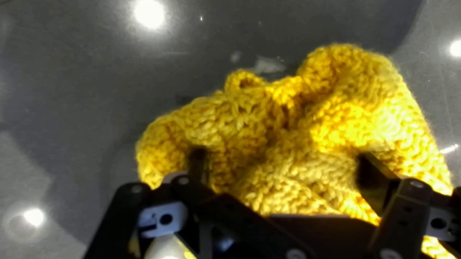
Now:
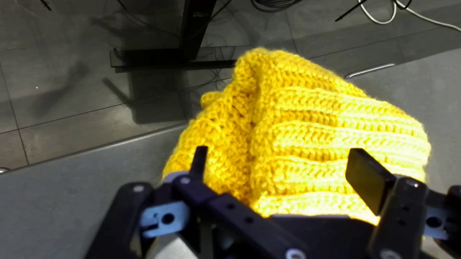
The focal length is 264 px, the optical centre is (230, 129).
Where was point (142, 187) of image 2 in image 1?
on the gripper
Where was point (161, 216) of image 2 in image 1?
on the gripper
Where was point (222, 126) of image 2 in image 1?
moved
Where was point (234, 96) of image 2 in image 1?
moved
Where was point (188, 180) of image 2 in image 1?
on the gripper
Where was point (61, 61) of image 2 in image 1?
out of view
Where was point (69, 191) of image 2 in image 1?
[99, 20]
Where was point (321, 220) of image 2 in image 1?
on the gripper
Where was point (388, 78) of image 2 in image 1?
out of view
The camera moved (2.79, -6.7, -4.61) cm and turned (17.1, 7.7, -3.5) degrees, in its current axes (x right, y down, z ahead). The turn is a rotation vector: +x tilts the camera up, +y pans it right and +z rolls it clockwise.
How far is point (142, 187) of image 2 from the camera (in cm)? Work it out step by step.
In image 1: it moves with the camera, so can't triangulate
Depth by eye ≈ 10.7 cm
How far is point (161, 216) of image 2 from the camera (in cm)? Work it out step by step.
In image 1: it moves with the camera, so can't triangulate
Depth by eye ≈ 11.1 cm
